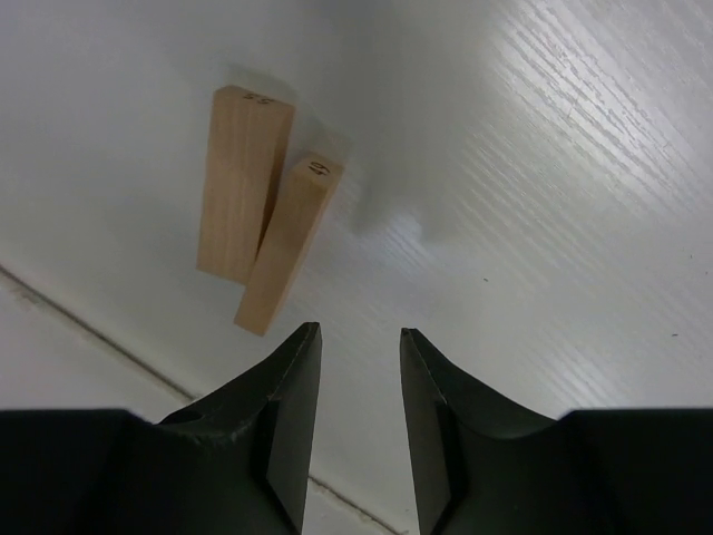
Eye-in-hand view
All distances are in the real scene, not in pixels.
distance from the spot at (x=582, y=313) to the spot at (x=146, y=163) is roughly 7.4 in
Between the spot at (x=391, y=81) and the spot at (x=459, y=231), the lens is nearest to the spot at (x=391, y=81).
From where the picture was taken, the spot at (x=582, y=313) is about 7.0 in away.
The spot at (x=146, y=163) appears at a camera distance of 7.0 in.
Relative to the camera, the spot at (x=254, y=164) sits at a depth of 6.1 in.
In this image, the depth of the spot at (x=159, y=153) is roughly 6.8 in.
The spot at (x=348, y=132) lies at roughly 6.2 in from the camera.
